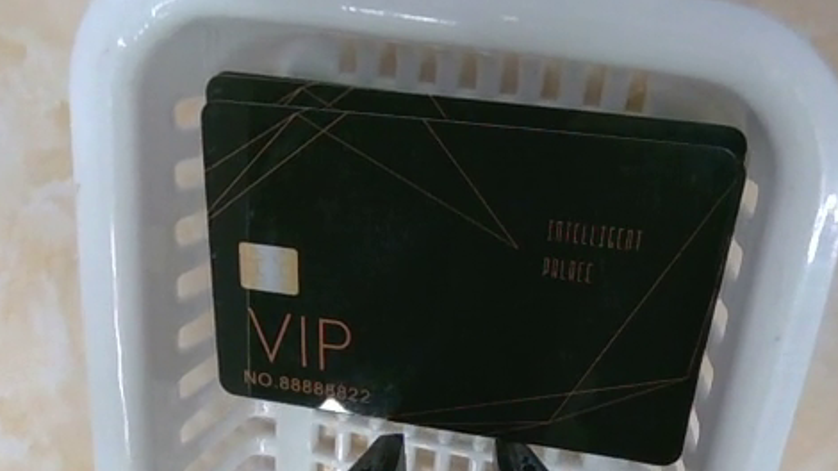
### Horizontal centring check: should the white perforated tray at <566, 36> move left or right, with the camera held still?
left

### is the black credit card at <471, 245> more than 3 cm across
yes

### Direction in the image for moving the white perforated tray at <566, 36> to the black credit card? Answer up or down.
down

